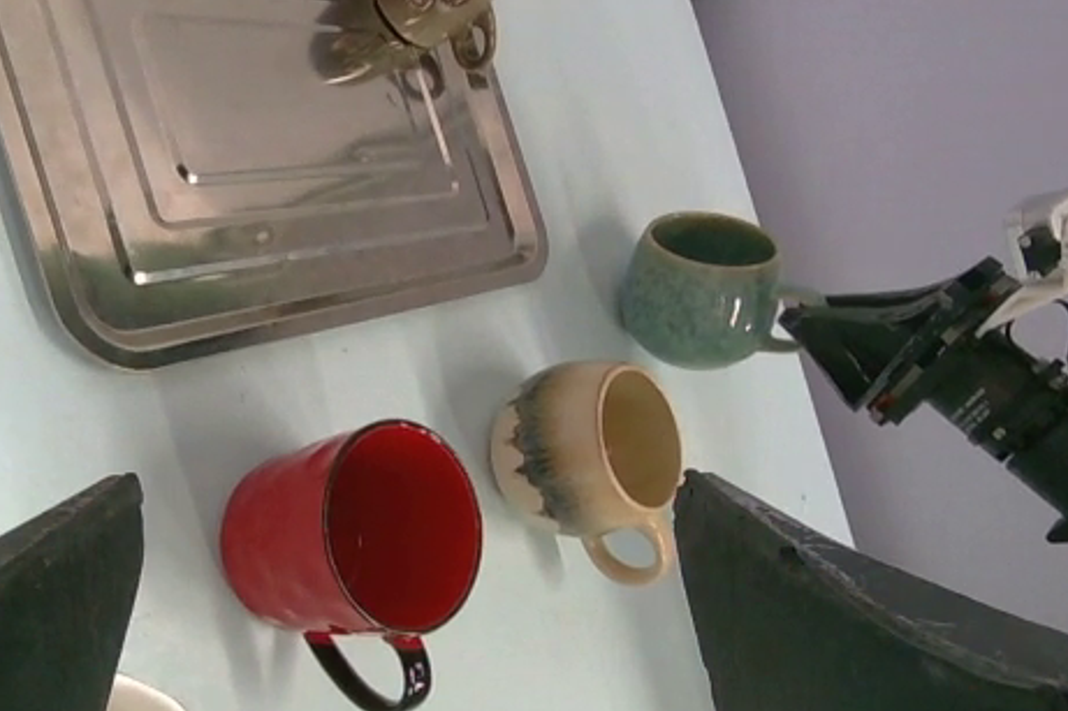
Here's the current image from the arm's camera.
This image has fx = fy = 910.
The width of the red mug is 4.1 in.
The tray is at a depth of 17.7 in.
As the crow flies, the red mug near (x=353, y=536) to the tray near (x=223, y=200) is 7.0 in.
